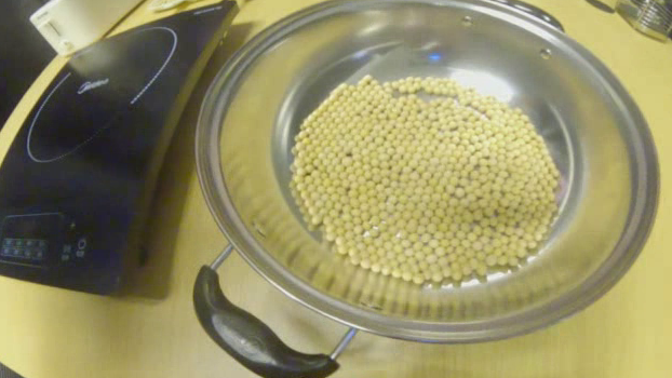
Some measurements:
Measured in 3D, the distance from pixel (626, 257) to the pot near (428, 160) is 14.6 cm.
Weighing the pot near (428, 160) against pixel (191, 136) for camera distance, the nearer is the pot near (428, 160).
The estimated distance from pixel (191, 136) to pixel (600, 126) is 32.3 cm.
